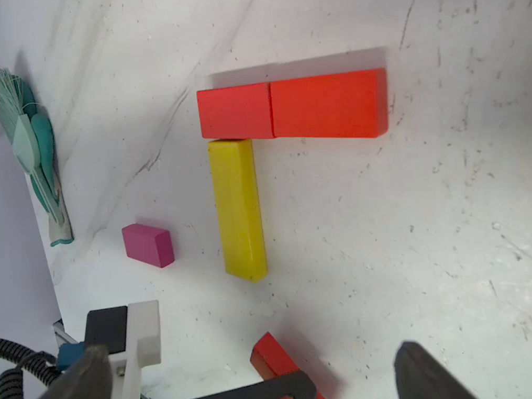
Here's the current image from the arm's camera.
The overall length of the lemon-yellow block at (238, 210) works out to 0.090 m.
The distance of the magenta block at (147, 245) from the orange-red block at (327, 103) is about 0.218 m.
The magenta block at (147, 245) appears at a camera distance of 0.319 m.
